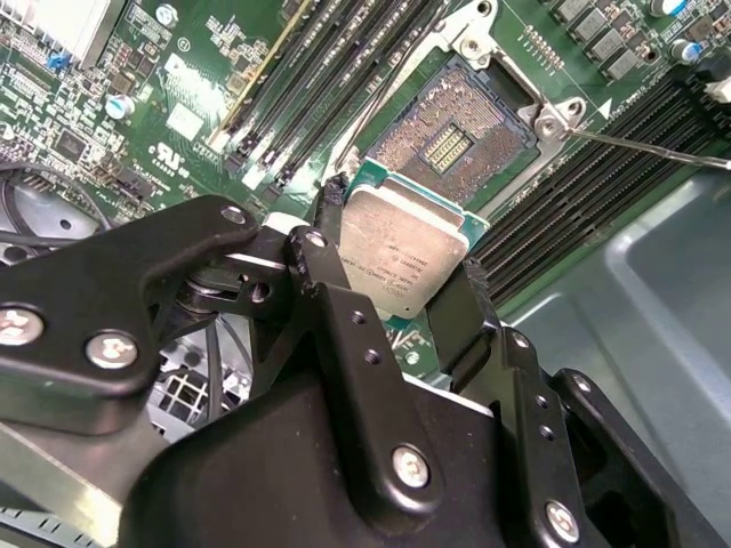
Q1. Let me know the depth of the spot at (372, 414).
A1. Depth: 6.9 centimeters.

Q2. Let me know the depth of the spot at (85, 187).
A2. Depth: 21.8 centimeters.

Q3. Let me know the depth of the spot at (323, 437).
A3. Depth: 6.9 centimeters.

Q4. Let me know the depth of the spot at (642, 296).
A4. Depth: 18.9 centimeters.

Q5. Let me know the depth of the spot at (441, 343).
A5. Depth: 14.1 centimeters.

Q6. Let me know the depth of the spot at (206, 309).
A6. Depth: 10.6 centimeters.

